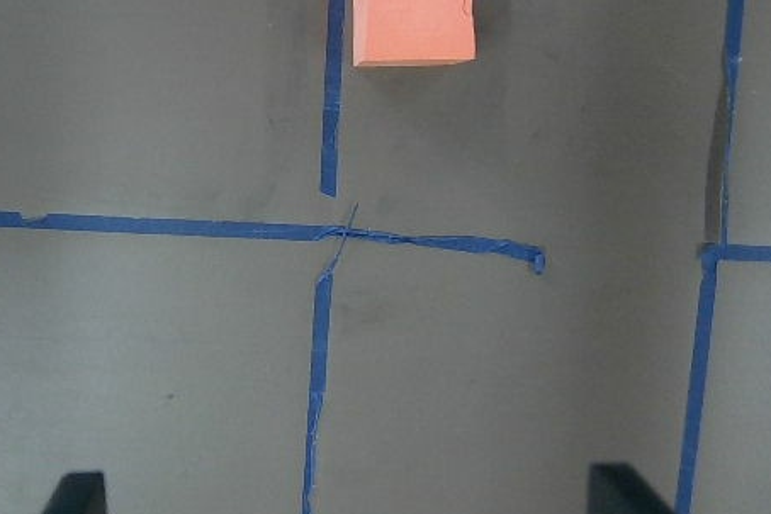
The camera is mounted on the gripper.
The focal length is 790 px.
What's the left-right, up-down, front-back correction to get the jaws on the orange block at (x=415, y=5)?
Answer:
5 cm to the right, 13 cm up and 27 cm forward
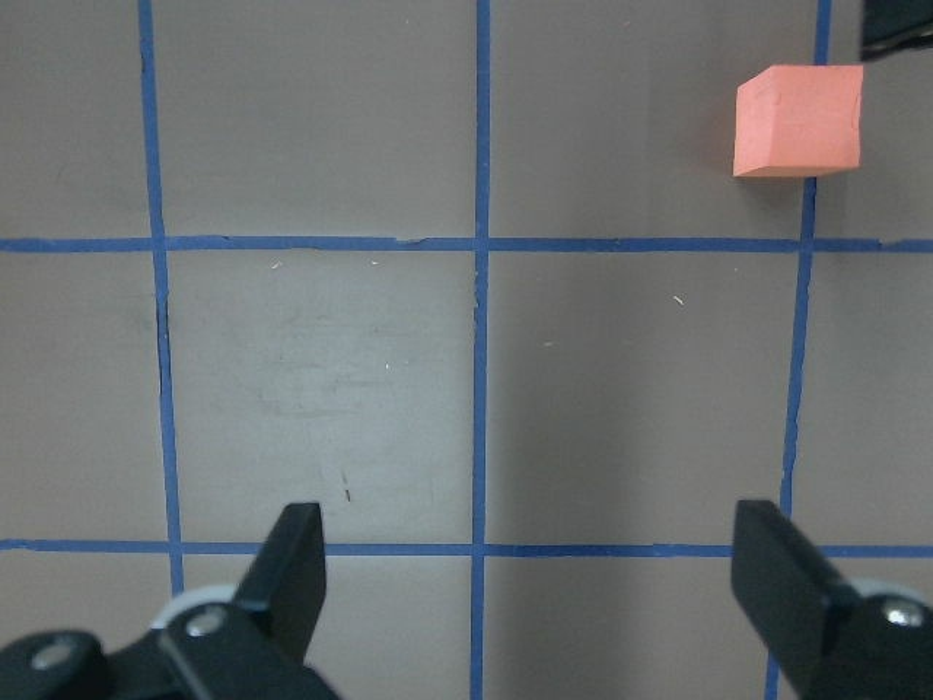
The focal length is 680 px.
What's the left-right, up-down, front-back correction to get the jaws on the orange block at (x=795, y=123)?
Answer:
18 cm to the right, 12 cm up and 31 cm forward
